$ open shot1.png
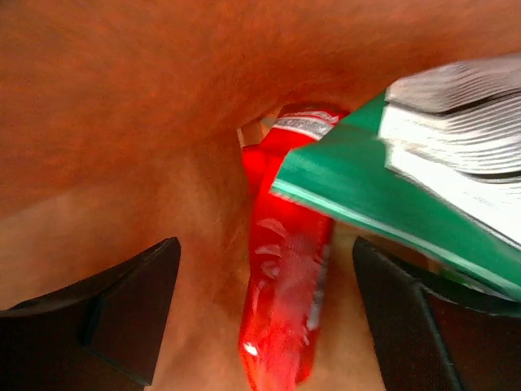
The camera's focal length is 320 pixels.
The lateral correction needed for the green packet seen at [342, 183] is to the right.
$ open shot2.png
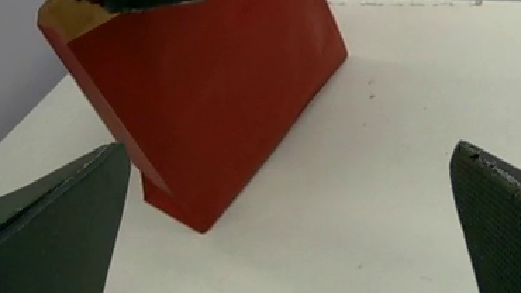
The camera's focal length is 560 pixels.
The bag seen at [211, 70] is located 42.1 centimeters from the end effector's fingertips.
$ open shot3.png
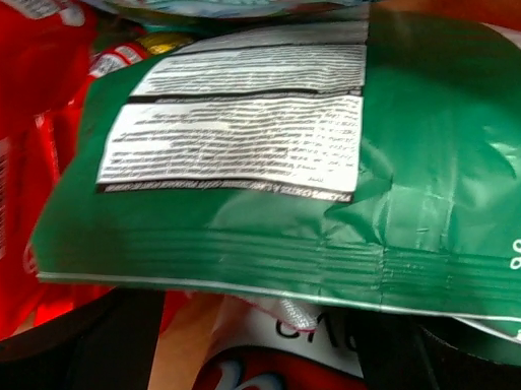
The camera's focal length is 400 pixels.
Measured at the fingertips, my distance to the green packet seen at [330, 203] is 7.8 centimeters.
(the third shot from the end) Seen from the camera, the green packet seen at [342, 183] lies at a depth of 11.0 centimeters.
